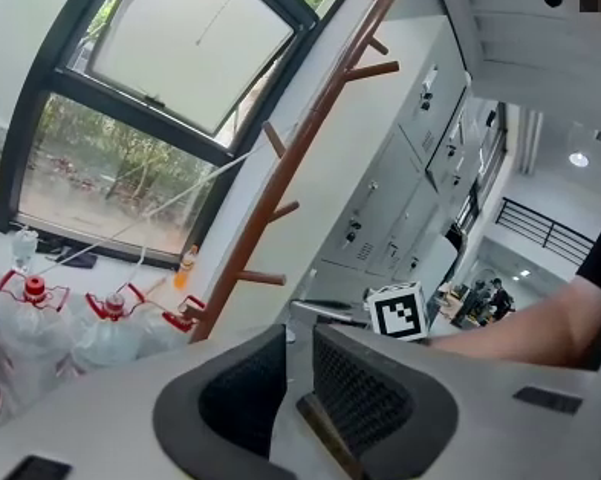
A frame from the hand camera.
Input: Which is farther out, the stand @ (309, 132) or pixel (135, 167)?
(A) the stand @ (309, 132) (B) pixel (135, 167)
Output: B
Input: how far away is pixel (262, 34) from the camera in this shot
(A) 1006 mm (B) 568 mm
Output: A
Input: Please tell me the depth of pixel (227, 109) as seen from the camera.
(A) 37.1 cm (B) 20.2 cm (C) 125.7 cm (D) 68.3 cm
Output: C
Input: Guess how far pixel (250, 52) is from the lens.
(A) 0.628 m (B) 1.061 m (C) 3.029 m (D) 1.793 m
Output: B
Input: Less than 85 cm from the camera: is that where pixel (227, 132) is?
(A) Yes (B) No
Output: B
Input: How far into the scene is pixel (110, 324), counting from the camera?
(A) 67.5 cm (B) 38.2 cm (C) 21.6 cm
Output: A
